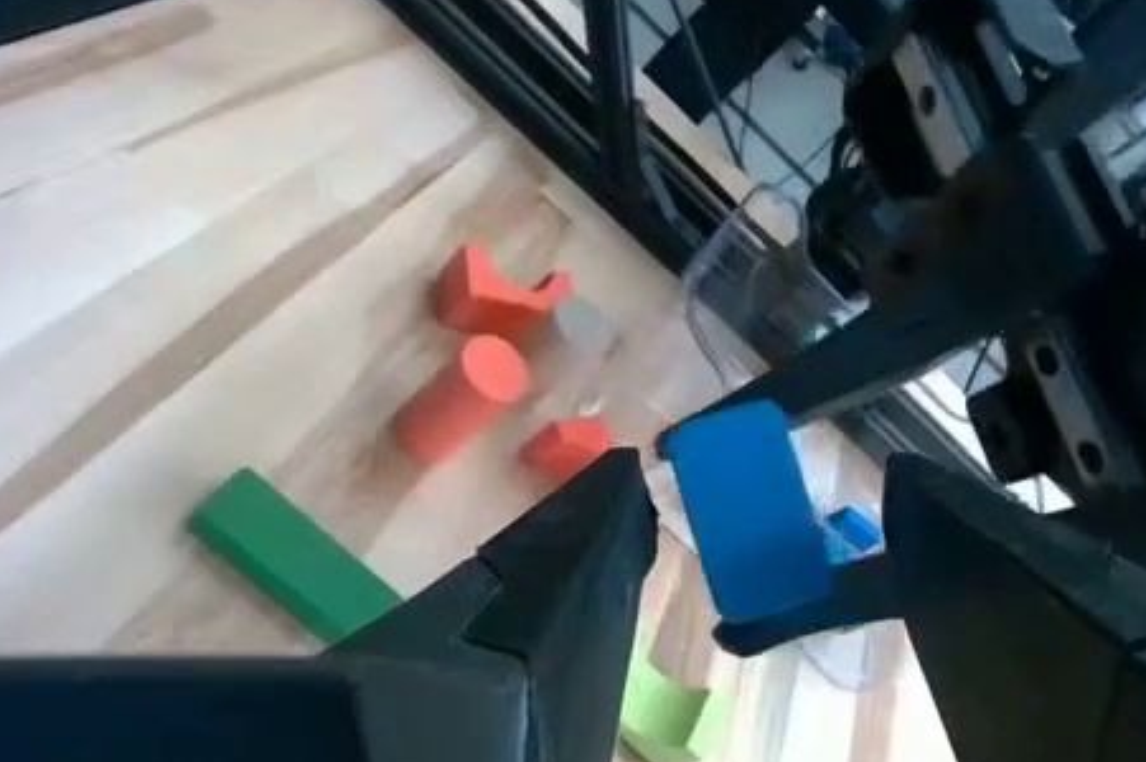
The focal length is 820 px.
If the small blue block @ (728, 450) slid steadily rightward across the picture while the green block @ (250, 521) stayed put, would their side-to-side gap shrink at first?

No

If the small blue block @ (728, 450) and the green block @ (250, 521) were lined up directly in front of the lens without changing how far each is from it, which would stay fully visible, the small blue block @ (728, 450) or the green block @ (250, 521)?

The small blue block

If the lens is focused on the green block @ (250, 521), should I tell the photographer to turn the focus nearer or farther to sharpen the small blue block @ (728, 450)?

Nearer

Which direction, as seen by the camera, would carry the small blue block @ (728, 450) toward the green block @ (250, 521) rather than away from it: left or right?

Left

